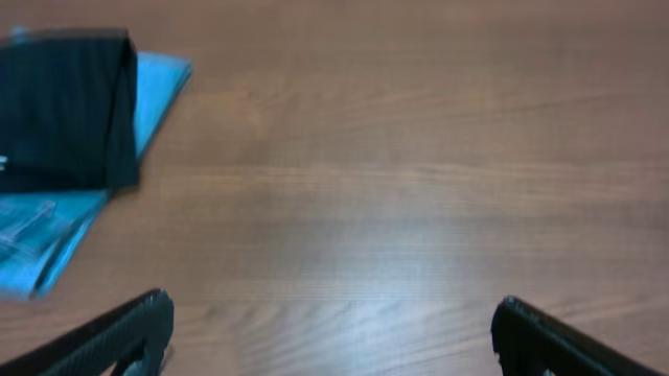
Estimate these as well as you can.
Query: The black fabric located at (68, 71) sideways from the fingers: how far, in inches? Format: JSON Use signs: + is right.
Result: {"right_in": -11.5}
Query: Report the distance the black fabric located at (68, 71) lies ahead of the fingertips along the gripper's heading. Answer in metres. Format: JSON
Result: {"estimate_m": 0.316}
